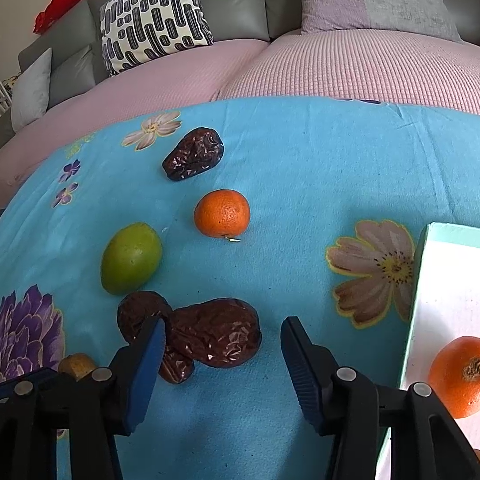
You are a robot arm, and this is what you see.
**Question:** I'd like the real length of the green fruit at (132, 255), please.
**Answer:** about 5.3 centimeters

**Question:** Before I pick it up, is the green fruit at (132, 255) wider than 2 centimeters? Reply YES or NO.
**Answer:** YES

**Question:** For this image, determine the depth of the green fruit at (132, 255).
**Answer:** about 16.7 centimeters

